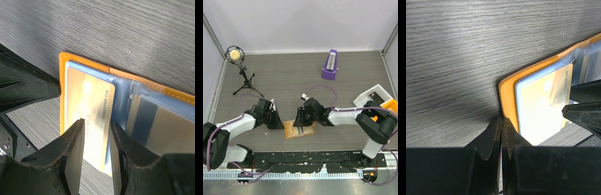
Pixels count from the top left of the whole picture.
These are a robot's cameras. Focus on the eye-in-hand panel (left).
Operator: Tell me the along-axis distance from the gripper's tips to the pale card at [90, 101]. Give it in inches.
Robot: 0.7 inches
